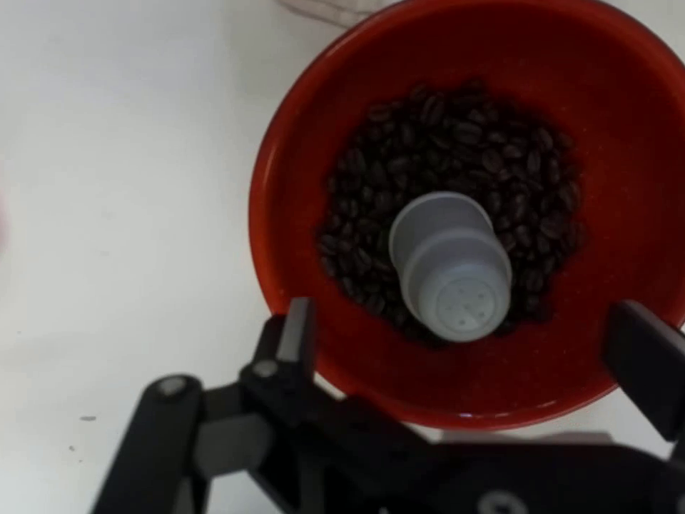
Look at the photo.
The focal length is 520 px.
What's the distance to the grey shaker near 447,249 from the camera position? (in meters)
About 0.178 m.
Relative to the red bowl near 658,156, how far back does the surface at 344,216 sit? (in meters)
0.040 m.
What distance separates the surface at 447,261 from the camera? (in meters)
Close to 0.175 m.
Which is nearer in depth, the surface at 290,63 or the surface at 519,454?
The surface at 519,454 is in front.
Please report the distance between the lens and the surface at 166,320. (in meters)
Around 0.277 m.
Going by depth from the camera, is the surface at 90,290 the nearer one relative to the surface at 595,342? Yes or no?
no
Please compute the straight-line distance between the surface at 519,454 and the grey shaker near 447,249. (in meters)
roughly 0.093 m
